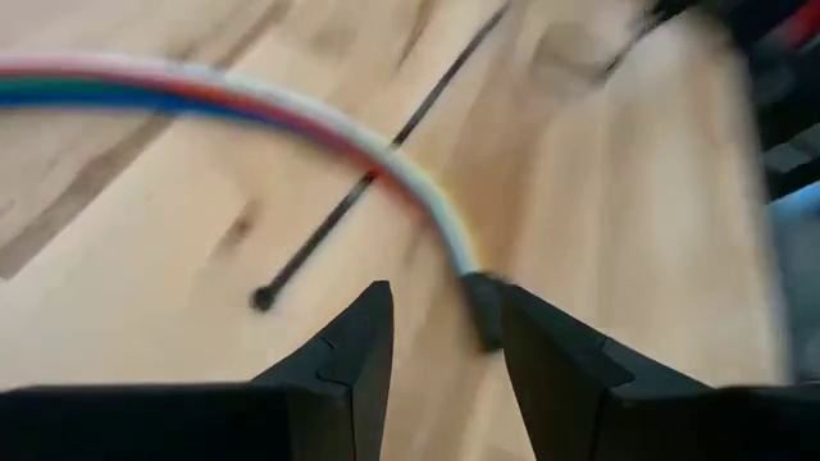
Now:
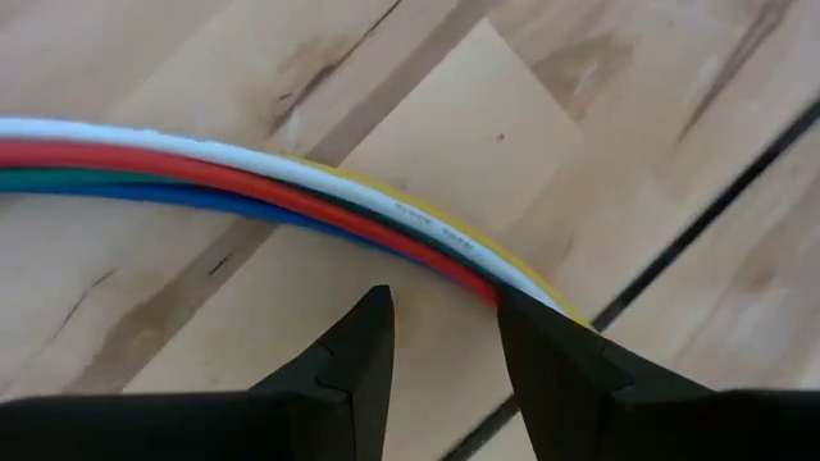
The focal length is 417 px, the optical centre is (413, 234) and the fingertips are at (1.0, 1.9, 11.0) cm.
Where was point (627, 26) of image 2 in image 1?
[350, 22]
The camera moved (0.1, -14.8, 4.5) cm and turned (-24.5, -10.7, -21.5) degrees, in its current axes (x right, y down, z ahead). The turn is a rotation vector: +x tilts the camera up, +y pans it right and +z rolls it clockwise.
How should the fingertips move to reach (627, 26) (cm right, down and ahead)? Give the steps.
Same point in image 1: (350, 22)
Lens distortion: small
Corrected for the turn = (350, 22) rotated by (24.5, 10.7, 21.5) degrees = (580, -286)
Disparity in y = -286 - 26 = -312 px
Pixels from centre = -286 - 234 = -520 px
Depth = (focal length · move down - pixels from centre · move ahead) / disparity = (417 · (-14.8) - (-520) · 4.5) / (-312) = (-6171.6 - (-2340)) / (-312) = -3831.6 / (-312) = 12.3 cm
Right of the camera ≈ 6.4 cm
Down from the camera ≈ -6.3 cm
Offset = (right, down, depth) - fingertips = (6.4, -6.3, 12.3) - (1.0, 1.9, 11.0) = (5.4, -8.2, 1.3) cm
Between the fingers? no
